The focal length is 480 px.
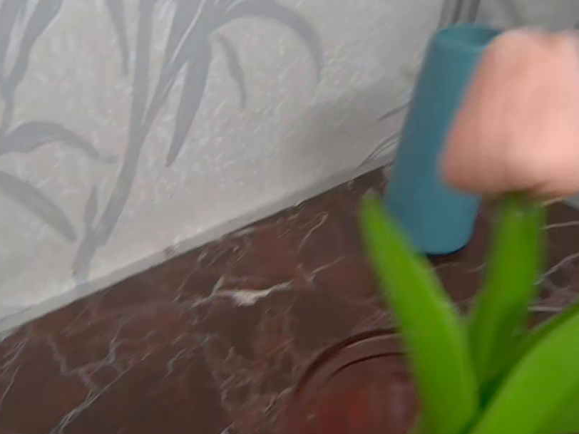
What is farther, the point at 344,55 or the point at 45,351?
the point at 344,55

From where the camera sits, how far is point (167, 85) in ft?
1.693

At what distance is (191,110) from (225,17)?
10.1cm

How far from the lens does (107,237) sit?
0.535 metres

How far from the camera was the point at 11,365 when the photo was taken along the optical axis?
41.1cm

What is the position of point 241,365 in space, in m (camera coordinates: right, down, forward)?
(-0.047, 0.130, 0.443)

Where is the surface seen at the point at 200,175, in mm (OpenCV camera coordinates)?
(-116, -48, 596)

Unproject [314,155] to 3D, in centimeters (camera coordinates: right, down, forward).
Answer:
(2.9, -8.3, 72.6)

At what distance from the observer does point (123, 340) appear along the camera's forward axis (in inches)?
17.79

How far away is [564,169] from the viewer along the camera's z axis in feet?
0.447

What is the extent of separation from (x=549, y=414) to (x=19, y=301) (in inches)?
19.69

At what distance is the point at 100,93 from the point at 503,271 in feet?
1.351

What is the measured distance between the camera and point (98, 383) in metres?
0.409

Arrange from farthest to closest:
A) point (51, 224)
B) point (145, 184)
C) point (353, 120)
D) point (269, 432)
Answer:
point (353, 120), point (145, 184), point (51, 224), point (269, 432)

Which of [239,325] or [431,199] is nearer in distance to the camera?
[239,325]

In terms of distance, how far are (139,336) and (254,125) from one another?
0.295m

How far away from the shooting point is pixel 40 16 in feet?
1.303

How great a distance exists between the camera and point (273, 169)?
680 mm

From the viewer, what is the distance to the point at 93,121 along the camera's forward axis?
47.1cm

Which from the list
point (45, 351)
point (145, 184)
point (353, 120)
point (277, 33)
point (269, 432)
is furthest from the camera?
point (353, 120)

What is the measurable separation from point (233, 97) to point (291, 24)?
10.8 cm

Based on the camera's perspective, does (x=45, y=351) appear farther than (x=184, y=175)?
No

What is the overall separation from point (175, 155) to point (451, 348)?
451mm
